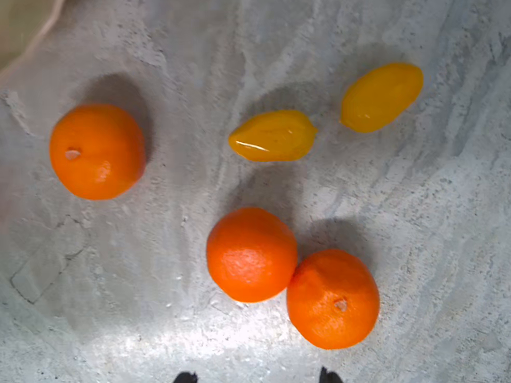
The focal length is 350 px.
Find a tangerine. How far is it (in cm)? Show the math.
Location: (252, 258)
Opposite edges: (218, 221), (285, 288)
Size in the image = sqrt((285 - 218)^2 + (288 - 221)^2) = 95 px
True size ≈ 4.1 cm
Depth = focal length * true size / size in the image = 350 * 4.1 / 95 = 15.1 cm
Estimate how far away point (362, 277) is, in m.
0.155
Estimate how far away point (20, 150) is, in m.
0.186
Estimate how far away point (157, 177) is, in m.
0.182
